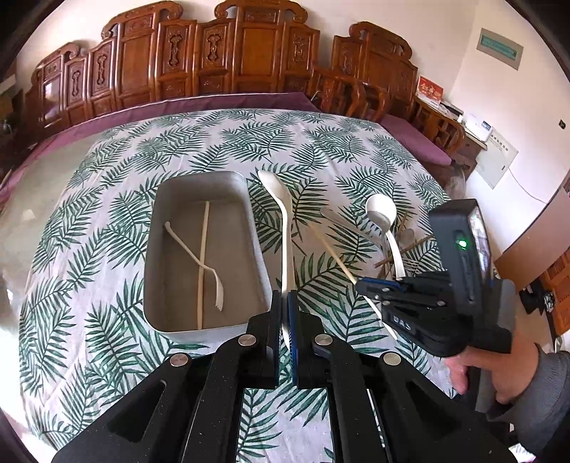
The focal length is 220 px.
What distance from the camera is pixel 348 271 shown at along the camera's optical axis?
0.279 m

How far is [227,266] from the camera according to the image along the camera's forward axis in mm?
259

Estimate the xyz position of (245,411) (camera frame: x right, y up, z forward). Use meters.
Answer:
(-0.039, -0.166, 0.165)

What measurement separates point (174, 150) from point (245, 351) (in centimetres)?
45.6

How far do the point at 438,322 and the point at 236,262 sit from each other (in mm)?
225

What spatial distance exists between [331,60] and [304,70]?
0.651ft

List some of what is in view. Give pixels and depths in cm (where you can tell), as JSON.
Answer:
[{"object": "grey tray", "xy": [200, 249], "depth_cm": 26.5}, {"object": "white spoon", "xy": [285, 227]}]

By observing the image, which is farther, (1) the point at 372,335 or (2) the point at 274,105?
(2) the point at 274,105

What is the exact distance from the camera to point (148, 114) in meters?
0.747

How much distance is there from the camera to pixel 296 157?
0.430 metres

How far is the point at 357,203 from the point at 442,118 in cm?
129.7

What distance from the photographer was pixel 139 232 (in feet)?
0.873

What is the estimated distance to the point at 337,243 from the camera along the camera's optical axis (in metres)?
0.310

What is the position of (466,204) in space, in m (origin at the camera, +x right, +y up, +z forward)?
(0.131, 0.027, 0.115)

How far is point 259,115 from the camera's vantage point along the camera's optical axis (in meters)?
0.547

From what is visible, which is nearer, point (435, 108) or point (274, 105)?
point (274, 105)

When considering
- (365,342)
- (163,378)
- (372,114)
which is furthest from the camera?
(372,114)

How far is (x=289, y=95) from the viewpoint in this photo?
1.024 metres
